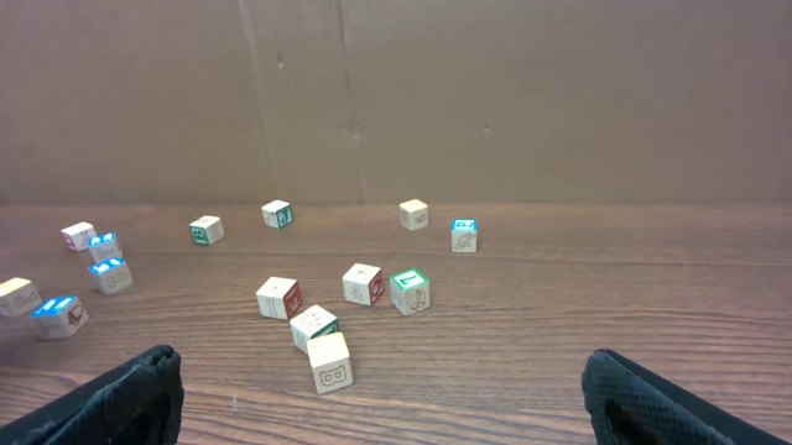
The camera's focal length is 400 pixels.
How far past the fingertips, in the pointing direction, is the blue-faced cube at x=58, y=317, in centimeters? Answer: About 24.1 cm along the axis.
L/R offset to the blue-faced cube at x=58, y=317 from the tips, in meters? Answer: 0.328 m left, roughly.
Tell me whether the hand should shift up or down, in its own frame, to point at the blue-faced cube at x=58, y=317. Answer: It's down in the gripper's frame.
